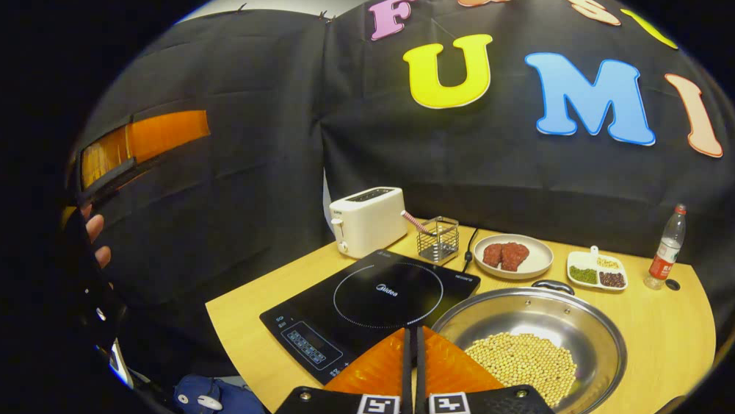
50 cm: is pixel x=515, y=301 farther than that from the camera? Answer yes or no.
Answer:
No
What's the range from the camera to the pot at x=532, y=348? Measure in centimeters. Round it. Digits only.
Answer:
22
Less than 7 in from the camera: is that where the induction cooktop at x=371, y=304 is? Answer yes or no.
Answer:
No
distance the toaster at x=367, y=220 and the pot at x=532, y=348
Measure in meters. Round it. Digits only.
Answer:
0.50
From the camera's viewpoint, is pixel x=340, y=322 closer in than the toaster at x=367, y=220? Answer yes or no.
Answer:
Yes
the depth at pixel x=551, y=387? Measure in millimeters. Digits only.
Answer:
142
